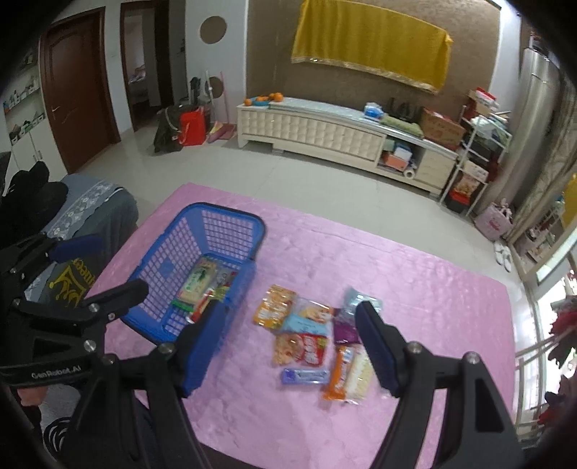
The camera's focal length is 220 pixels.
Question: Farther one, the red packet at (303,348) or the surface at (207,213)? It may not be in the frame, in which case answer "none".
Answer: surface at (207,213)

Question: Point to an orange-and-white pack, then give the depth in cm. It may not be in the frame, in which case answer "none".
Answer: (345,369), 32.1 cm

Question: Locate an orange packet with one point. It may not be in the frame, in which case answer "none".
Answer: (273,307)

Question: Does the photo show a blue bar? Return a boolean.
Answer: true

